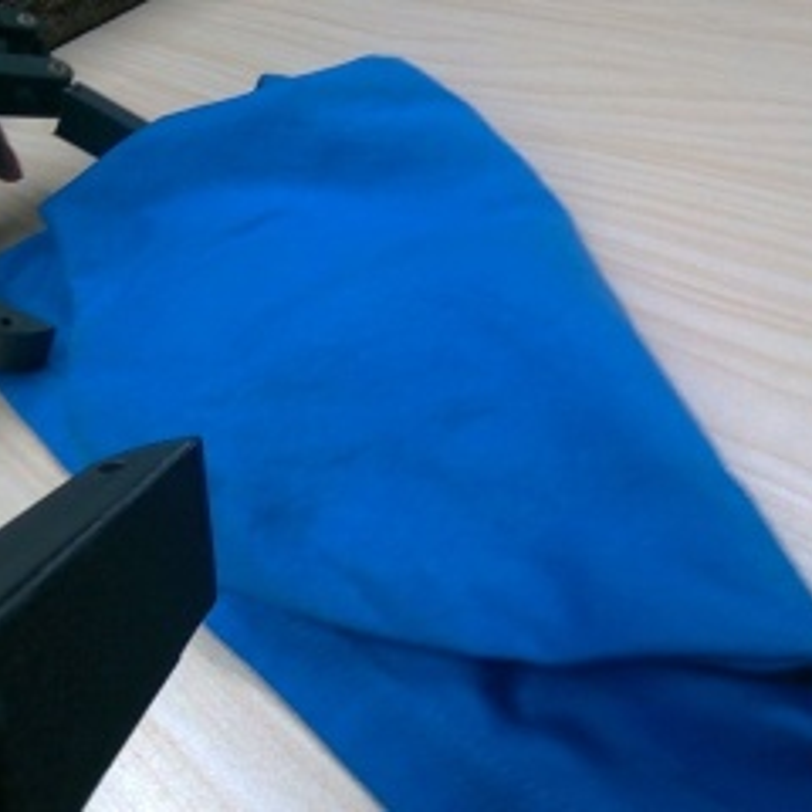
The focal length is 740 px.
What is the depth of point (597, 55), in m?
0.30
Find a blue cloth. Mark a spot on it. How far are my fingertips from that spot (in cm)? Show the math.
Where the fingertips would meet: at (551, 448), depth ≈ 11.2 cm
Blue cloth: at (522, 610), depth ≈ 14.2 cm
Forward = object depth − fingertip depth = 14.2 − 11.2 = 3.0 cm
Right of the fingertips ≈ -0.3 cm
Down from the fingertips ≈ 3.3 cm
Straight-line distance = √(forward² + right² + down²) = √(3.0² + (-0.3)² + 3.3²) = 4.5 cm
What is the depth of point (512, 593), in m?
0.15
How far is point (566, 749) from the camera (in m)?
0.12
